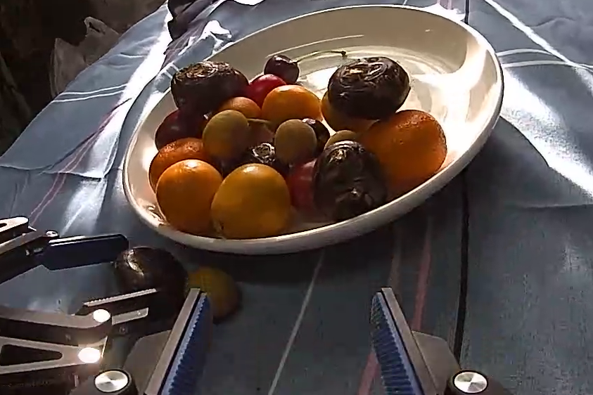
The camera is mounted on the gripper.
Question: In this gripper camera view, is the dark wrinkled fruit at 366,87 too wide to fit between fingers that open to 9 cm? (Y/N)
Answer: N

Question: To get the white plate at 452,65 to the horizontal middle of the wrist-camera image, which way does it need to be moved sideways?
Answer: left

